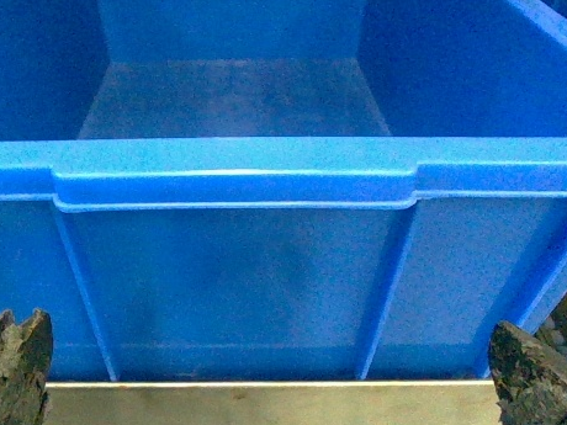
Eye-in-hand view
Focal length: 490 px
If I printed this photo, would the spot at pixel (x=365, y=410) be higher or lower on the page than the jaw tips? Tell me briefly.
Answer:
In the photo, the spot at pixel (x=365, y=410) appears lower than the jaw tips.
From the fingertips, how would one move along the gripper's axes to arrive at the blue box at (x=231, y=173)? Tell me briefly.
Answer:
Looks like 0.8 cm left, 0.6 cm up and 6.4 cm forward.
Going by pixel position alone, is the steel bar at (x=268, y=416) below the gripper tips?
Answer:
Yes.
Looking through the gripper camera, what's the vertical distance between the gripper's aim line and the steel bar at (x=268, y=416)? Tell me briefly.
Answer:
15.6 cm down in the wrist view.
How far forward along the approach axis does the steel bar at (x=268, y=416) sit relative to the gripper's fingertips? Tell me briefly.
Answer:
Estimated 10.1 cm.
